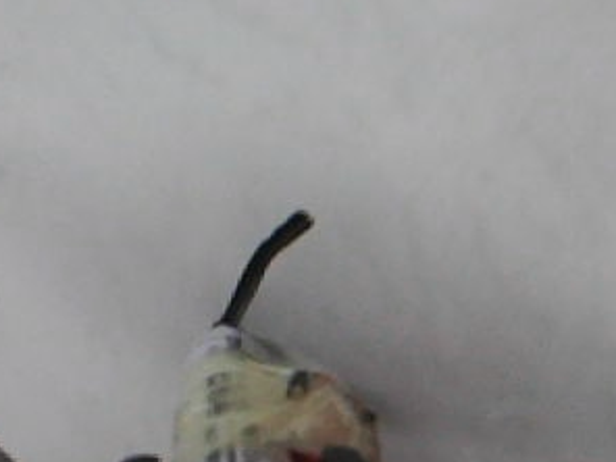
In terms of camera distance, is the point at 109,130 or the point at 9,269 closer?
the point at 109,130

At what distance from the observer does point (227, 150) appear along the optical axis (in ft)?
0.633

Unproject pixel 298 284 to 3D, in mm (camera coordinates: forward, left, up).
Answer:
(190, 2, -10)

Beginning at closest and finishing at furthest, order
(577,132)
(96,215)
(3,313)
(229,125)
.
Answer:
(577,132), (229,125), (96,215), (3,313)

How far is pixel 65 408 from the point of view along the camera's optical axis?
229 millimetres

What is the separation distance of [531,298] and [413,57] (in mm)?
44

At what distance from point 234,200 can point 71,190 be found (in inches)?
1.67

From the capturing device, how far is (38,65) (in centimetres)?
21.4

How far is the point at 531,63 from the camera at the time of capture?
16.0 centimetres

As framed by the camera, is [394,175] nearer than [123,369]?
Yes

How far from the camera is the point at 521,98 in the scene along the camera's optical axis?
162 mm

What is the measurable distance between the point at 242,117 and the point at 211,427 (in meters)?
0.082

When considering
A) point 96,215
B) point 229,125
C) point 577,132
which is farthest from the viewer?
point 96,215

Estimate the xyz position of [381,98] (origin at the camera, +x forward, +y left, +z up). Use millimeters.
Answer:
(174, -12, 22)

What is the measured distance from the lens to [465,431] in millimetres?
177

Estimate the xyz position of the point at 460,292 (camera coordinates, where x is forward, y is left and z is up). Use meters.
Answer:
(0.173, -0.026, -0.010)

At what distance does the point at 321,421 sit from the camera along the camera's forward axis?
12.4cm

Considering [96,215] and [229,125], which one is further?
[96,215]

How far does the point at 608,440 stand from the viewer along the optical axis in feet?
0.538

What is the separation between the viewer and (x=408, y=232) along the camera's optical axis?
17.6 centimetres

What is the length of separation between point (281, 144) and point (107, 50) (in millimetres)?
45

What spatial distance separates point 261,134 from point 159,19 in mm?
31

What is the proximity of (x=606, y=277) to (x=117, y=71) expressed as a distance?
0.102 m
